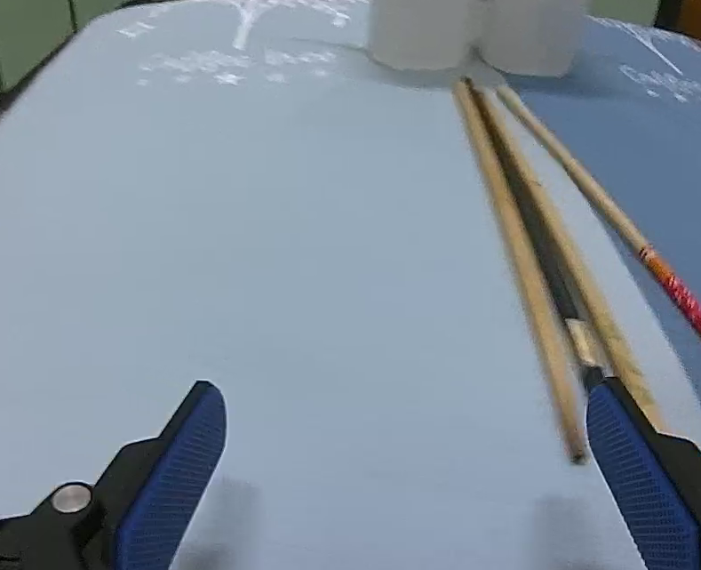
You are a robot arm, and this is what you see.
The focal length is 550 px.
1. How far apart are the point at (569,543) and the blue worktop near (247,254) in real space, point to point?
They're about 15.0 cm apart.
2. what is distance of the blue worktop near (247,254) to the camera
It's roughly 20.7 cm from the lens.
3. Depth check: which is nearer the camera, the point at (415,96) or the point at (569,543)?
The point at (569,543) sits closer.
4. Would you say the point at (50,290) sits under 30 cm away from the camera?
Yes.
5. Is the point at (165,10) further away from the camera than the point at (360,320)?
Yes.
